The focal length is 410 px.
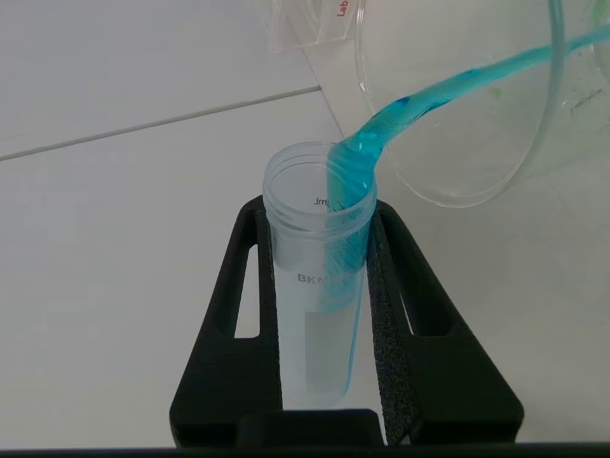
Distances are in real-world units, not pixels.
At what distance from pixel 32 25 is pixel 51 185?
182 millimetres

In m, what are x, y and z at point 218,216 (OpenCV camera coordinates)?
(-0.078, -0.011, 0.367)

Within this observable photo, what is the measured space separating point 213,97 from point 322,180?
1.050 ft

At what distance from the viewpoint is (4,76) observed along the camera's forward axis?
0.37 meters

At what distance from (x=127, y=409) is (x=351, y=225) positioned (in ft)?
0.90

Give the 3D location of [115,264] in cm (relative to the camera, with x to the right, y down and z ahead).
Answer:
(-15.9, 3.0, 33.6)

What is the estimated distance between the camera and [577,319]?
24.1 cm

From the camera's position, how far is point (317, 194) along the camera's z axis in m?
0.13

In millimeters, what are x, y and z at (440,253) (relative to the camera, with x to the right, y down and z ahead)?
(117, 21, 362)

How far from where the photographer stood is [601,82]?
167 millimetres

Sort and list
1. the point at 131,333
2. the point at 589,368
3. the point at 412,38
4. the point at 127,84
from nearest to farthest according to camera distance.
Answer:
the point at 589,368 < the point at 412,38 < the point at 131,333 < the point at 127,84

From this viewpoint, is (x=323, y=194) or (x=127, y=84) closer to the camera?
(x=323, y=194)

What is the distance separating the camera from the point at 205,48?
0.43 m

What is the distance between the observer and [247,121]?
16.07 inches

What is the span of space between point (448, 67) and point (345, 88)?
0.14 meters

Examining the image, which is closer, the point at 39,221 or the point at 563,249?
the point at 563,249

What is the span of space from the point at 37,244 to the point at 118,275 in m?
0.07

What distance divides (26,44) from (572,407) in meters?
0.55

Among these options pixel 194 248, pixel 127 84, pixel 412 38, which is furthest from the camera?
pixel 127 84

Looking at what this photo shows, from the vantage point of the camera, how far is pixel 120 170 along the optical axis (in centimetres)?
36.6

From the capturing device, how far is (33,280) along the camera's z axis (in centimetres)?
32.0

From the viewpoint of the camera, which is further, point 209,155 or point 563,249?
point 209,155

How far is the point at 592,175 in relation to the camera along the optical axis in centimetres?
20.7
